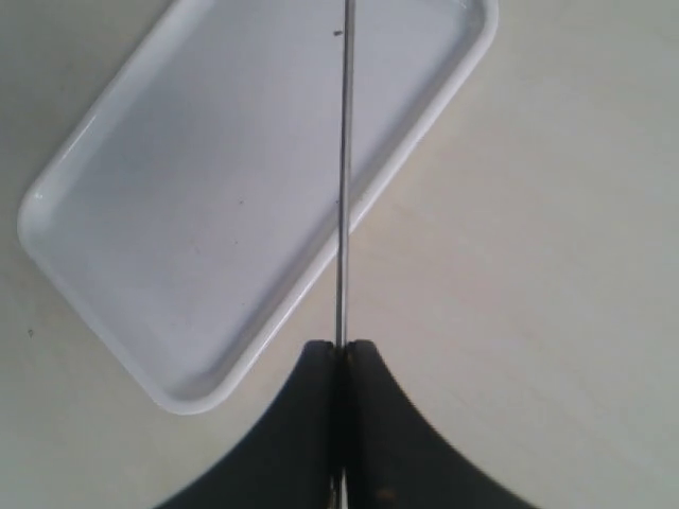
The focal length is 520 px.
Between pixel column 330, row 87 and pixel column 404, row 337, the more distant from the lens is pixel column 330, row 87.
Pixel column 404, row 337 and pixel column 164, row 93 are twenty-two centimetres apart.
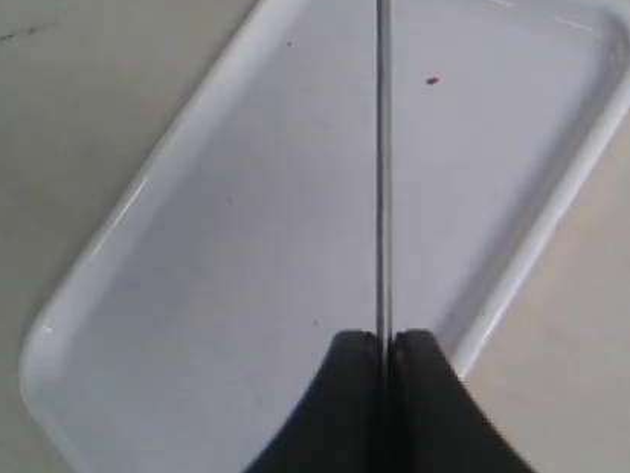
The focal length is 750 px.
Between pixel column 266, row 49 and pixel column 505, row 386, the more distant from the lens is pixel column 266, row 49.
Pixel column 252, row 307 and pixel column 505, row 386 are eleven centimetres apart.
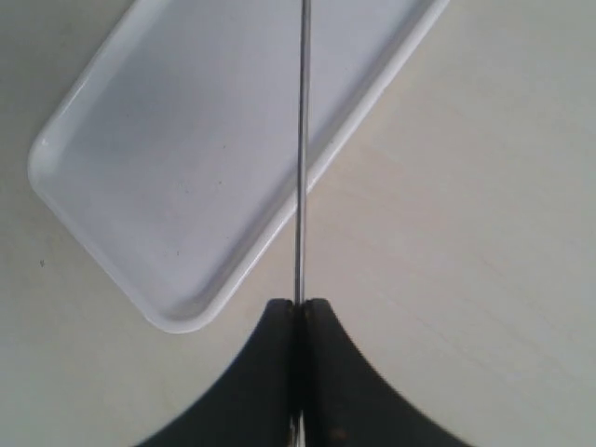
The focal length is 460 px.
Between pixel column 31, row 209 and pixel column 398, row 60, the more distant from the lens is pixel column 31, row 209.
Pixel column 566, row 316 and pixel column 109, row 206 are twenty-seven centimetres apart.
